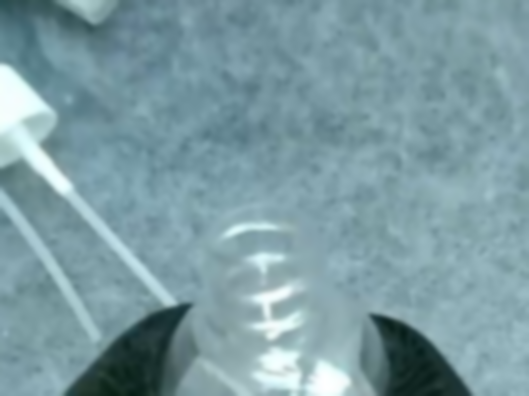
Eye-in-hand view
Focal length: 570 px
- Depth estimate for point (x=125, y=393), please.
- 96 millimeters
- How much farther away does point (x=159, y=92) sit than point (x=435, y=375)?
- 62 millimeters
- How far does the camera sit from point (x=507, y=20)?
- 161 millimeters
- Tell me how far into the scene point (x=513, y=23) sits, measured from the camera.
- 161 millimeters
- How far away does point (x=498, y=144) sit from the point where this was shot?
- 168 millimeters
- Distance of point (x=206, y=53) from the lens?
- 160 millimeters
